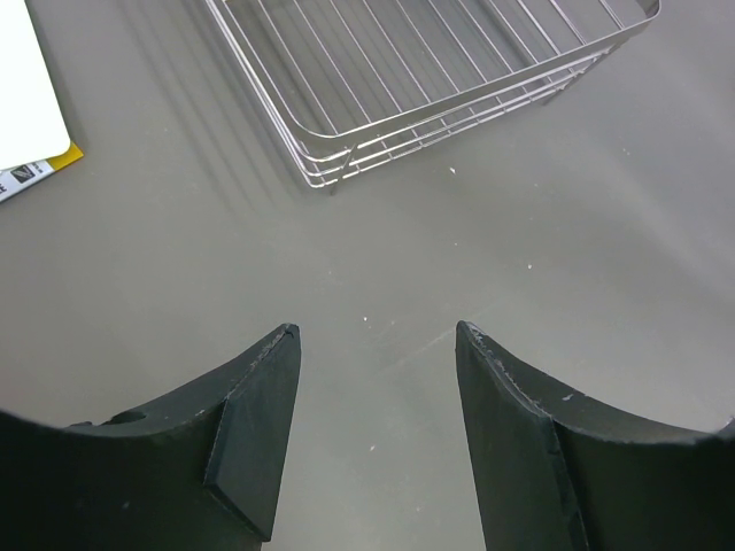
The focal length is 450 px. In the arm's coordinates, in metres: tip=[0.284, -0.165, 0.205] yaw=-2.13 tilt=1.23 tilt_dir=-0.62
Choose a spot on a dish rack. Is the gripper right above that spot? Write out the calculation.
Dish rack: pixel (363, 83)
Going straight down, the gripper lands at: (339, 393)
Gap right in the image: about 0.012 m
Gap up in the image: about 0.271 m
Image right, in the arm's axes = (cos(yaw), sin(yaw)) = (cos(-2.13), sin(-2.13)) = (-0.531, -0.848)
Image up, in the arm's axes = (-sin(yaw), cos(yaw)) = (0.848, -0.531)
Move = gap right * image right + gap up * image up = 0.012 * (-0.531, -0.848) + 0.271 * (0.848, -0.531) = (0.223, -0.154) m
New position = tip + move = (0.284, -0.165) + (0.223, -0.154) = (0.507, -0.319) m
Distance to move = sqrt(0.223^2 + (-0.154)^2) = 0.271 m
Lined up (within 0.02 m)? 0.271 >= 0.02, so no
